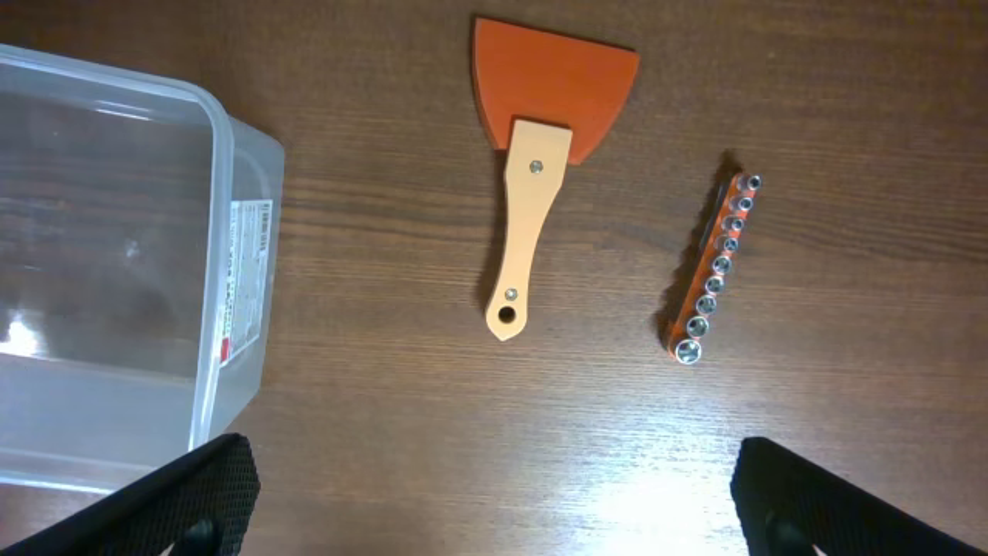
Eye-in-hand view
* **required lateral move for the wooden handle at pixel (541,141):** right
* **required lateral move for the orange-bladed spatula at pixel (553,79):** right
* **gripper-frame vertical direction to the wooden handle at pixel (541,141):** up
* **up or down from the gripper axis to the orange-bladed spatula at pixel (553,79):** up
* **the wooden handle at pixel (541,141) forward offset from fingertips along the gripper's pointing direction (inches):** 8.8
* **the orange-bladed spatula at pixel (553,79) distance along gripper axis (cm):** 24.1
